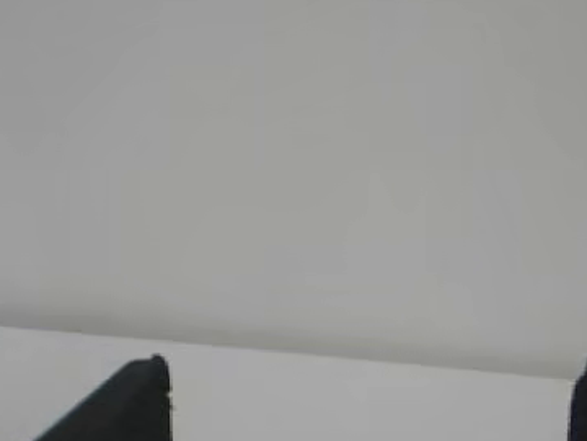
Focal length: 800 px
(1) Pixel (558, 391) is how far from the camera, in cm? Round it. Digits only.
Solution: 55
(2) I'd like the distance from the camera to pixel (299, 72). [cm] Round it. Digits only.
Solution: 50
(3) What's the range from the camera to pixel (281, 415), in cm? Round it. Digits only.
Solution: 54
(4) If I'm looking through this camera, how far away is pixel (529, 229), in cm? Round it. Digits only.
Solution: 52
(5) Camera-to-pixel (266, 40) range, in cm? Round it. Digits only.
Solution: 50
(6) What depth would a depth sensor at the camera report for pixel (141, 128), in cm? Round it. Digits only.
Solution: 55
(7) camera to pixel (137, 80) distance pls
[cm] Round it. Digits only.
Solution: 53
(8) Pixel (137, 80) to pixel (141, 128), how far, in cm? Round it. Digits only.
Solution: 3
